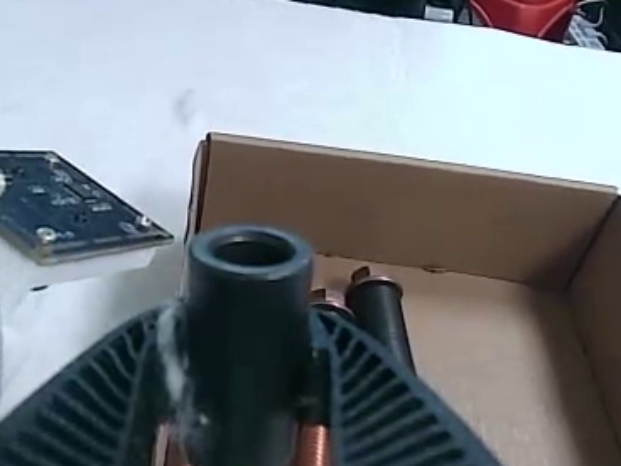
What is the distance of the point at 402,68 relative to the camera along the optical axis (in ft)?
1.394

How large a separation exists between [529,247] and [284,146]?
0.108 m

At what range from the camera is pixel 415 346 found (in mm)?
284

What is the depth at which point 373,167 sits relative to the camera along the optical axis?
27.7 centimetres

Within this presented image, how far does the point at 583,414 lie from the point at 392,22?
0.884 ft

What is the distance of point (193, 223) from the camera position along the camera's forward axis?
0.816 ft

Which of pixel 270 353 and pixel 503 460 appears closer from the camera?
pixel 270 353

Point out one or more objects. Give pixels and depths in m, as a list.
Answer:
- cardboard box [390, 193]: 0.285 m
- black sleeve [247, 336]: 0.114 m

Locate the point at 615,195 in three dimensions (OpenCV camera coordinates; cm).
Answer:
(11.3, -1.4, 29.1)

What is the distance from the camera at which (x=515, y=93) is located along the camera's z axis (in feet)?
1.405

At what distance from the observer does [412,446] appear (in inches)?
3.77

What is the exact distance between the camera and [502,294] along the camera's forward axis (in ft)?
1.023

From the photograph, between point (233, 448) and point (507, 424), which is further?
point (507, 424)

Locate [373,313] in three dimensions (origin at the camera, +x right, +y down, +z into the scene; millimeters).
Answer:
(22, 28, 266)

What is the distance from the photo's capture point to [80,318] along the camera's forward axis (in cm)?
26.3

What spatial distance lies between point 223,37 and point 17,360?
0.760 ft

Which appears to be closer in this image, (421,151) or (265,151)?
(265,151)

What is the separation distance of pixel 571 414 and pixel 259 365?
0.634 feet
